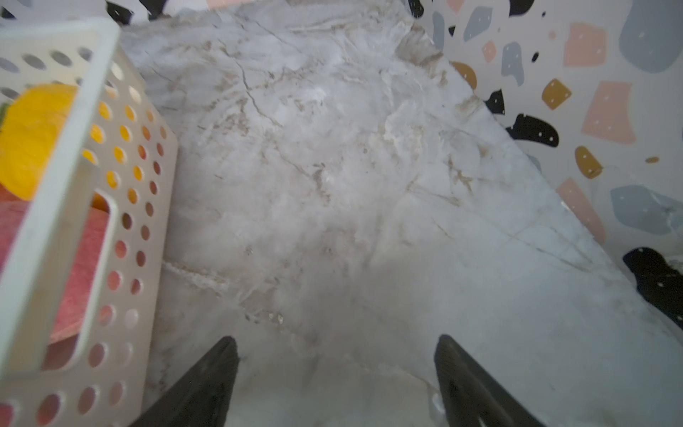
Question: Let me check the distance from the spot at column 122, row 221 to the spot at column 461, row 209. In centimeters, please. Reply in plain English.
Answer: Straight line: 21.2 centimeters.

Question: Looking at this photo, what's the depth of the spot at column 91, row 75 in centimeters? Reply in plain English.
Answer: Estimated at 11.5 centimeters.

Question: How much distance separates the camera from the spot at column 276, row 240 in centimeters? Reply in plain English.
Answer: Close to 16.3 centimeters.

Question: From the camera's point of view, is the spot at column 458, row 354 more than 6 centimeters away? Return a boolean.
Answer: true

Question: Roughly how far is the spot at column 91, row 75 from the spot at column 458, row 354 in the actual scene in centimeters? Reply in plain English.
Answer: Close to 19.4 centimeters.

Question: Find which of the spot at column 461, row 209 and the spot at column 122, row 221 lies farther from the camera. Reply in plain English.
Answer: The spot at column 461, row 209 is more distant.

